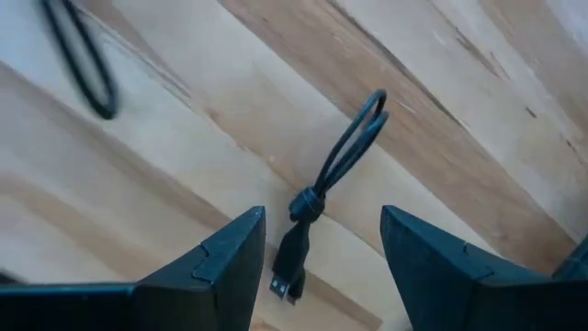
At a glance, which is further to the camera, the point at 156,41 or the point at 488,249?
the point at 488,249

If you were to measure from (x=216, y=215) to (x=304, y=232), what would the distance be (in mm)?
54

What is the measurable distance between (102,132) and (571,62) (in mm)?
304

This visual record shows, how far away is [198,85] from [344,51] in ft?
0.283

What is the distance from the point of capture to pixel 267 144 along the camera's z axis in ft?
0.583

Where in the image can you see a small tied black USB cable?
(317, 197)

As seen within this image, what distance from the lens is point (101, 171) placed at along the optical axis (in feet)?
0.538

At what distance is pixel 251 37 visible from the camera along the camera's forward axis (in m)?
0.164

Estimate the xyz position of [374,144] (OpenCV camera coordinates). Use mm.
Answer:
(48, -14, 190)

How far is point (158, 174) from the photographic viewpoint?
0.557 feet

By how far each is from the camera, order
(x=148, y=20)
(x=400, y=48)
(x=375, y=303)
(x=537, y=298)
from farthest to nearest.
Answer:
(x=375, y=303) → (x=400, y=48) → (x=148, y=20) → (x=537, y=298)

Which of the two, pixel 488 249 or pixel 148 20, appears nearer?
pixel 148 20

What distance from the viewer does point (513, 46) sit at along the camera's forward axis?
194 mm

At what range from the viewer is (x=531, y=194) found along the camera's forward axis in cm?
22.1

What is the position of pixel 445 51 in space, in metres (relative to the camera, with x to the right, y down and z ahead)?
(0.092, -0.073, 0.186)

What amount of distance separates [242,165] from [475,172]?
0.161 metres

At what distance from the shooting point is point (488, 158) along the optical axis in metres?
0.208

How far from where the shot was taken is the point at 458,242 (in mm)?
76
